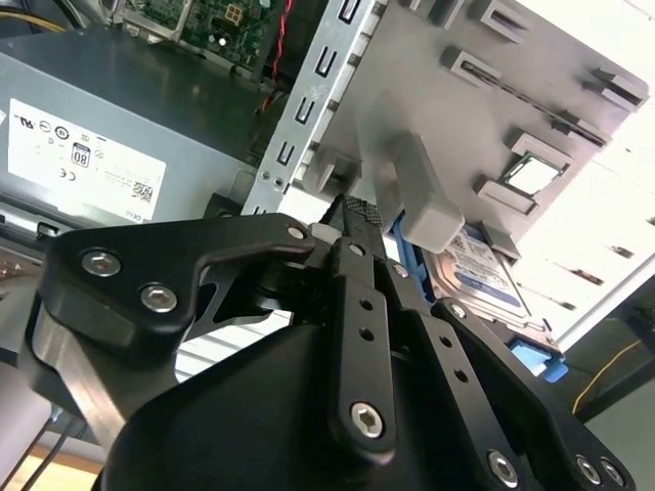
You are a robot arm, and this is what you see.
When you look at this photo, can you tell me which of the two, point (608,130) or point (179,150), is positioned farther away from the camera that took it? Answer: Point (608,130)
What depth does the camera see point (500,348) at? Answer: Approx. 11 centimetres
Work out how far point (536,463) is from the camera's viewpoint. Answer: Approx. 9 centimetres
Now find how far point (116,19) is from point (537,167). Answer: Approx. 35 centimetres
Depth reading at point (537,167)? Answer: Approx. 35 centimetres
